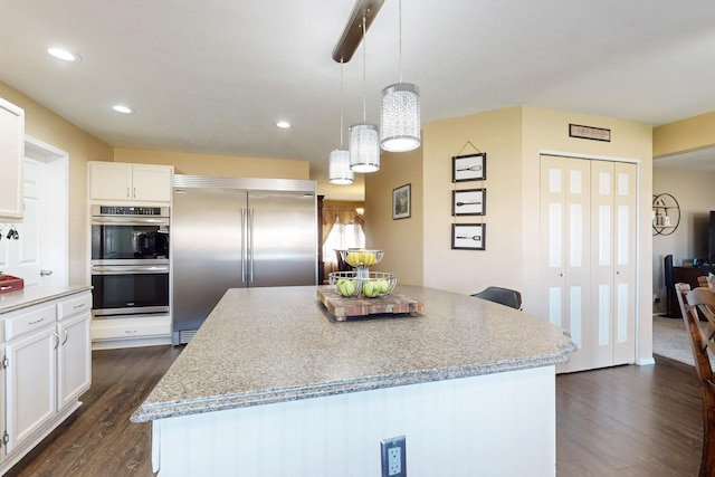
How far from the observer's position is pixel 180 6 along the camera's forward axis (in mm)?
1586

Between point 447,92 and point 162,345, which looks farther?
point 162,345

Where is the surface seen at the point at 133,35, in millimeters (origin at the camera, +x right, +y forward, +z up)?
(-1244, 1810, 1129)

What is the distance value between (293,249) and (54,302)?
214 cm

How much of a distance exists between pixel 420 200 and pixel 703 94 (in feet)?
7.65

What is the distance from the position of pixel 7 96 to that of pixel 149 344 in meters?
2.57

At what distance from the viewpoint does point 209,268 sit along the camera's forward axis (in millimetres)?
3631

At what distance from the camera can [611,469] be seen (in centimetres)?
171

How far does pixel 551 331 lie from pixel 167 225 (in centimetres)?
375

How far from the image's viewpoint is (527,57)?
2.04 metres

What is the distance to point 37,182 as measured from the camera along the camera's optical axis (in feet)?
9.41

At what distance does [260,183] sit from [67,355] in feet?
7.50

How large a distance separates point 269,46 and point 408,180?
192cm

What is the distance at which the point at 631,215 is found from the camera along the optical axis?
3193 millimetres

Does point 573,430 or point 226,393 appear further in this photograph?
point 573,430

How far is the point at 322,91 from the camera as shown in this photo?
2.50 metres

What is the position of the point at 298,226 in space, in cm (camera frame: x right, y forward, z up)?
(-69, 382, 14)

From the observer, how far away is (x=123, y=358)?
129 inches

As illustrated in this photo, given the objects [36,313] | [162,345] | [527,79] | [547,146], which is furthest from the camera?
[162,345]

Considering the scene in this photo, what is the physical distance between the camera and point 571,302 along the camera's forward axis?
300 cm

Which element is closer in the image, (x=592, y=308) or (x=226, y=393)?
(x=226, y=393)

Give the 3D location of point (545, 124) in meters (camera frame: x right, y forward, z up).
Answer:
(1.66, 2.87, 1.00)

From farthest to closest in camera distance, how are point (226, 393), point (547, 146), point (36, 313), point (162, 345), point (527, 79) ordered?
point (162, 345)
point (547, 146)
point (527, 79)
point (36, 313)
point (226, 393)
